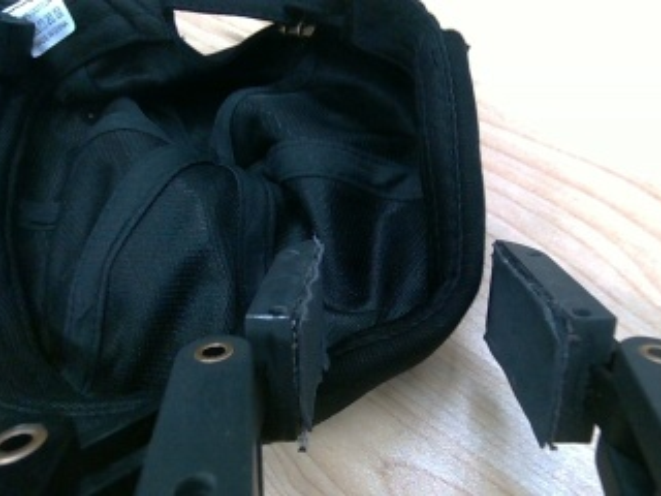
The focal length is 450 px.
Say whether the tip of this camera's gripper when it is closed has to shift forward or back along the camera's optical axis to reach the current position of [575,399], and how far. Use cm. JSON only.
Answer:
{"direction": "back", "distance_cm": 4.1}

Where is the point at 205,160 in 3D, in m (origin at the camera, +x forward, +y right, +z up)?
(0.155, -0.042, 0.030)

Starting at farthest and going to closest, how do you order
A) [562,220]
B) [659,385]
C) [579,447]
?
[562,220], [579,447], [659,385]

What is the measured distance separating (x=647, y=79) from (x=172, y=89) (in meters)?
0.200

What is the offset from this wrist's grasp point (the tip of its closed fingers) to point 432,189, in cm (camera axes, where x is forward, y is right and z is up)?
(-0.6, 0.6, 2.0)

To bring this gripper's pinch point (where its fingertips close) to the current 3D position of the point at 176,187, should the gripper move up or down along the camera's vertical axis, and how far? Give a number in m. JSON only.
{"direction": "up", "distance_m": 0.025}

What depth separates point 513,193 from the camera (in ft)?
0.540

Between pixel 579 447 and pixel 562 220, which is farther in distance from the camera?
pixel 562 220

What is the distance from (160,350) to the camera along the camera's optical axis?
126mm

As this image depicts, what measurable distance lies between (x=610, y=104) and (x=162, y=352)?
19.2 centimetres

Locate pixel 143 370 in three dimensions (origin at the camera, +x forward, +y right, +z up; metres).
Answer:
(0.125, -0.050, -0.033)

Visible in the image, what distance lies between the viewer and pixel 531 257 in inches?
3.46

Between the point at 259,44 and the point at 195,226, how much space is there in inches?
3.61

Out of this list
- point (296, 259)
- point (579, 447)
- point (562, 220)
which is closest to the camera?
point (296, 259)

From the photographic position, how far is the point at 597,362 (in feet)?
0.222

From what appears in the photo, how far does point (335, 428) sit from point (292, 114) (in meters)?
0.111

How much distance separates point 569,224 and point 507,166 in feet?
0.111

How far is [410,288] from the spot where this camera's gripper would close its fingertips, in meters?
0.024

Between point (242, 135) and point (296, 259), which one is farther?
point (242, 135)

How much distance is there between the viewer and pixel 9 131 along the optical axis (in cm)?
17.3

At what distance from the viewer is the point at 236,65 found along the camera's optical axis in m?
0.187

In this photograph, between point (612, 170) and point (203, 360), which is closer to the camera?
point (203, 360)

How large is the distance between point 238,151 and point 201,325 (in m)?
0.076

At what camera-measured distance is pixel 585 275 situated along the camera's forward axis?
0.467 feet

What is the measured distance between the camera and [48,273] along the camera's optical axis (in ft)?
0.518

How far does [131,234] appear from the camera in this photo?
13.2 centimetres

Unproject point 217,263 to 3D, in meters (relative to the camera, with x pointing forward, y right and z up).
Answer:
(0.131, -0.032, -0.004)
